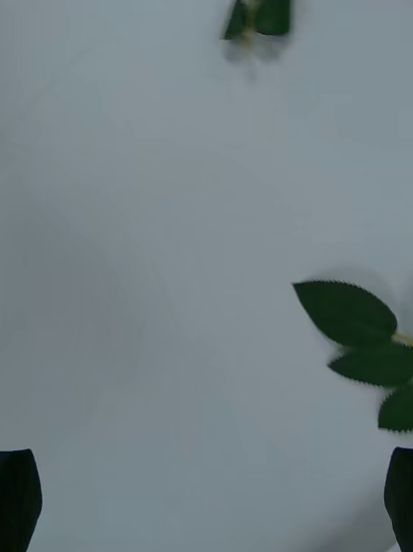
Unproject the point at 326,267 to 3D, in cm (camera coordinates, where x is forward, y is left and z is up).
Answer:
(29.6, -9.0, 0.7)

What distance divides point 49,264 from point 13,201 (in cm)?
7.3

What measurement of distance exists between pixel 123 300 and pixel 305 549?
0.227 metres

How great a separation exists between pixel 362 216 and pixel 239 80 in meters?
0.152

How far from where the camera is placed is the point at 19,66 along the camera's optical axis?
0.375 meters

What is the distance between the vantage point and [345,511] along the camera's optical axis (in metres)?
0.276

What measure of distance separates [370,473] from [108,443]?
0.652 feet

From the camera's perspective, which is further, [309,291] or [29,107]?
[29,107]

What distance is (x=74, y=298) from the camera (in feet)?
1.105

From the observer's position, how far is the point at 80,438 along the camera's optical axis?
0.323 metres

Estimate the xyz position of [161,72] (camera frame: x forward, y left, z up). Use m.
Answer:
(0.341, 0.040, 0.180)

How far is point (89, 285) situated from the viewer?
13.20 inches

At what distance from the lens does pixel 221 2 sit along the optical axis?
336 mm

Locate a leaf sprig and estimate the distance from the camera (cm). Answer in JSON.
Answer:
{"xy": [372, 350], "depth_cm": 27.5}

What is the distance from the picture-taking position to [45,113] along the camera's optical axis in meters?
0.363

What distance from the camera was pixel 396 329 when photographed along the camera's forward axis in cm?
27.1
